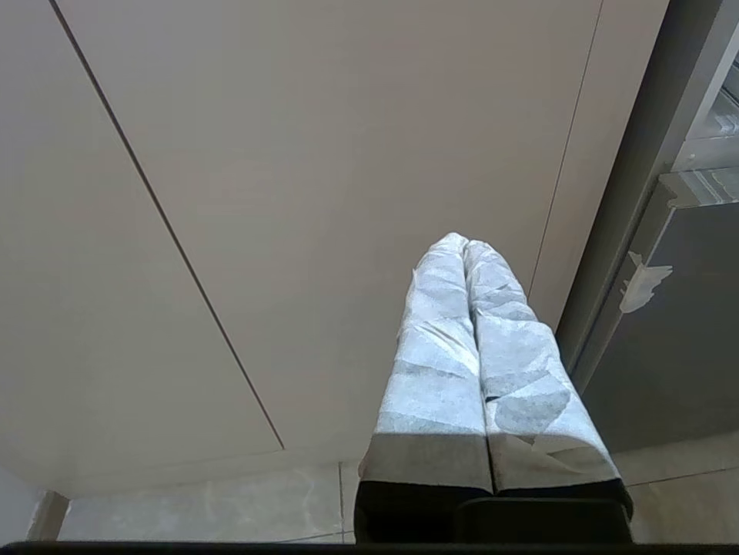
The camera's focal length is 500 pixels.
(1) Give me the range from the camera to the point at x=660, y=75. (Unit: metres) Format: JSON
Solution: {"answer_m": 0.509}
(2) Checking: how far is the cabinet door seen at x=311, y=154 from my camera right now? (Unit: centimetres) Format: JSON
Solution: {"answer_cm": 52.0}
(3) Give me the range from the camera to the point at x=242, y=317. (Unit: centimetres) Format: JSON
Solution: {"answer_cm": 69.9}
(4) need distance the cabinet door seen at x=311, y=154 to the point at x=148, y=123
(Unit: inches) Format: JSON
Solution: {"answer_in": 5.8}
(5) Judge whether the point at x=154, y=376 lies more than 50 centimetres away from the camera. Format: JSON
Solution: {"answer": true}
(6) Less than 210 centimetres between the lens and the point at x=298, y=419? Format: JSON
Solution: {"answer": true}
